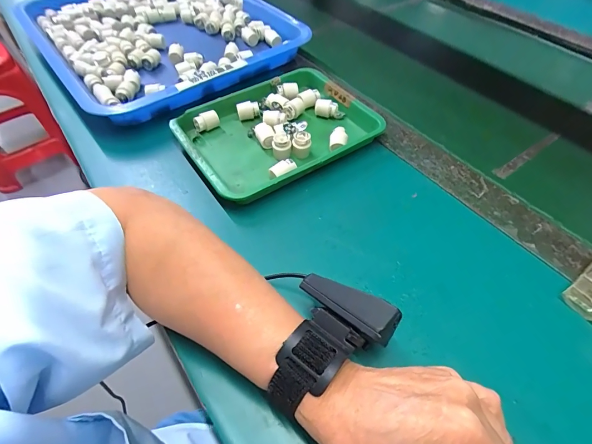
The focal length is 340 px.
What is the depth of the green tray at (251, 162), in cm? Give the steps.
Edges: (211, 186), (370, 108)
Actual size ≈ 21.0 cm
Size in the image = √((370 - 211)² + (186 - 108)²) = 177 px
Distance = focal length · actual size / size in the image = 340 · 21.0 / 177 = 40.3 cm
